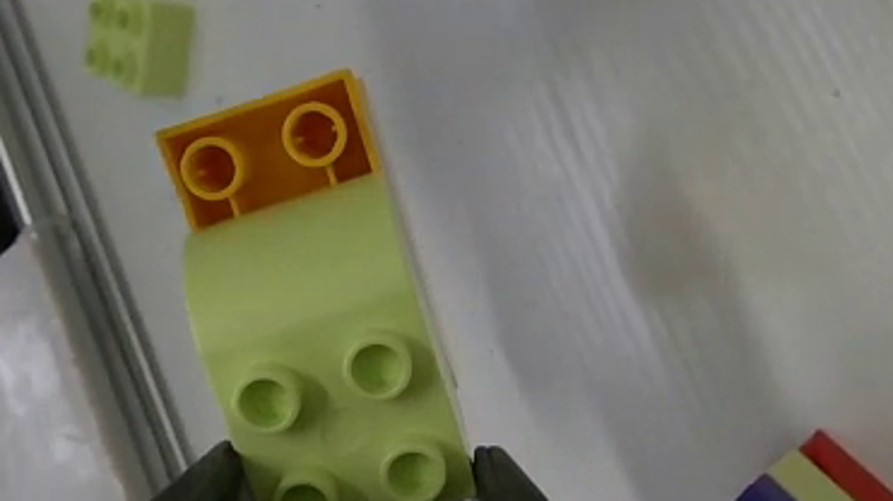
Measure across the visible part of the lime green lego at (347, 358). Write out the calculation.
Real span ≈ 3.1 cm
Edges: (219, 399), (428, 333)
Apparent span = √((428 - 219)² + (399 - 333)²) = 219 px
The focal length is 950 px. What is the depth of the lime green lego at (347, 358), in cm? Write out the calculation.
Depth = focal length × real span / apparent span = 950 × 3.1 / 219 = 13.4 cm
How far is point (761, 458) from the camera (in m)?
0.228
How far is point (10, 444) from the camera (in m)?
0.453
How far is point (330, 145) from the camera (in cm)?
14.3
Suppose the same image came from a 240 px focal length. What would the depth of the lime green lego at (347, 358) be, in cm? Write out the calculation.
Depth = focal length × real span / apparent span = 240 × 3.1 / 219 = 3.4 cm
